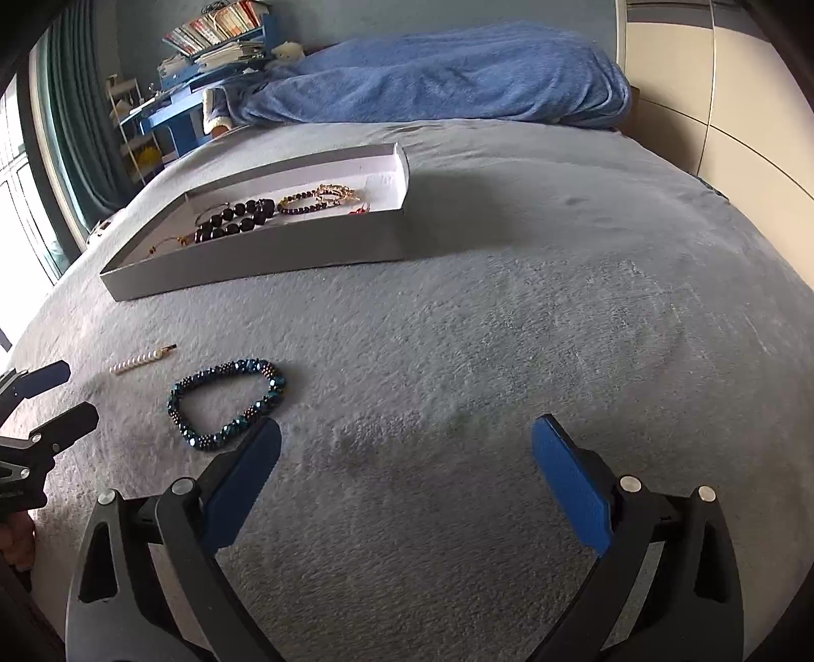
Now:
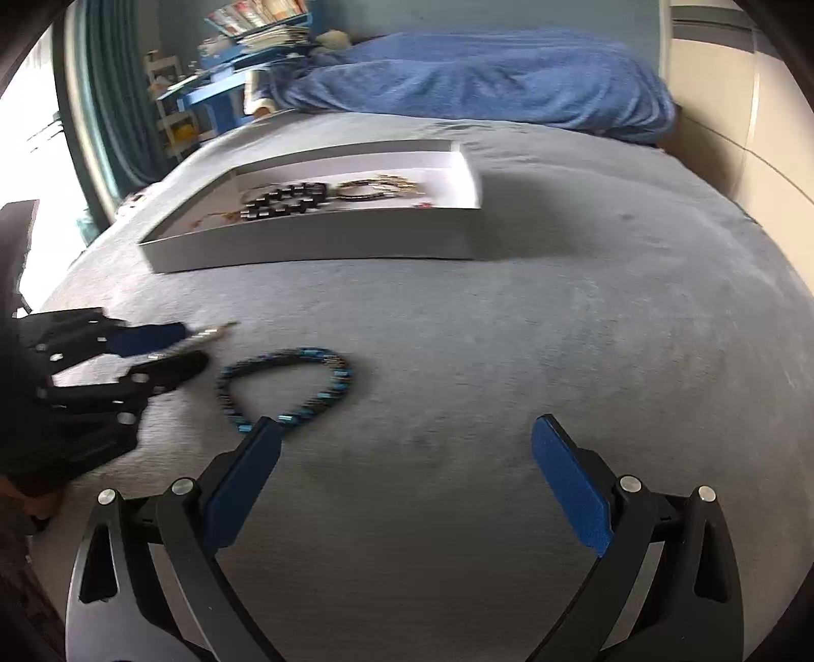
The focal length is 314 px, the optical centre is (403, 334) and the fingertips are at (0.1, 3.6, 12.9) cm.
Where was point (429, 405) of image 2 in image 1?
[356, 406]
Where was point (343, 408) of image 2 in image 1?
[276, 415]
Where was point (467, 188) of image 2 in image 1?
[400, 190]
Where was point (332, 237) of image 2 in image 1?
[275, 251]
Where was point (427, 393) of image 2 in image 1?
[354, 395]
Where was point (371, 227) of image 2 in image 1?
[310, 238]
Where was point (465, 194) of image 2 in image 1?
[397, 196]
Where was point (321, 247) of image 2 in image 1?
[264, 262]
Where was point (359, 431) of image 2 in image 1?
[292, 436]
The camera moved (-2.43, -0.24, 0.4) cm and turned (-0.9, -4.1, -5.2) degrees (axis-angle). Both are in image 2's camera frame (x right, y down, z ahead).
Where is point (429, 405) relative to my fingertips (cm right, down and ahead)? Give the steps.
In image 1: (356, 406)
Lens distortion: small
Corrected for the turn = (356, 406) rotated by (0.9, 4.1, 5.2) degrees = (373, 397)
Parallax in x = 373 − 429 = -56 px
Pixels from centre = 373 − 403 = -30 px
Depth = (focal length × move right − pixels from centre × move ahead) ÷ parallax = (314 × (-2.43) − (-30) × 0.4) ÷ (-56) = (-763.02 − (-12)) ÷ (-56) = -751.02 ÷ (-56) = 13.4 cm
Right of the camera = (x − centre x) × depth ÷ focal length = (429 − 403) × 13.4 ÷ 314 = 1.1 cm
Down from the camera = (y − centre y) × depth ÷ focal length = (405 − 334) × 13.4 ÷ 314 = 3.0 cm
Offset = (right, down, depth) − fingertips = (1.1, 3.0, 13.4) − (0.1, 3.6, 12.9) = (1.0, -0.6, 0.5) cm
Would the fingertips close on that exact spot? maybe
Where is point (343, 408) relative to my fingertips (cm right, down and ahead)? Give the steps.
In image 1: (276, 415)
Lens distortion: too large to triangulate
Estimated depth ≈ 13.1 cm
Right of the camera = (x − centre x) × depth ÷ focal length = (343 − 403) × 13.1 ÷ 314 = -2.5 cm
Down from the camera = (y − centre y) × depth ÷ focal length = (408 − 334) × 13.1 ÷ 314 = 3.1 cm
Offset = (right, down, depth) − fingertips = (-2.5, 3.1, 13.1) − (0.1, 3.6, 12.9) = (-2.6, -0.5, 0.2) cm
Would the fingertips close on that exact spot? maybe
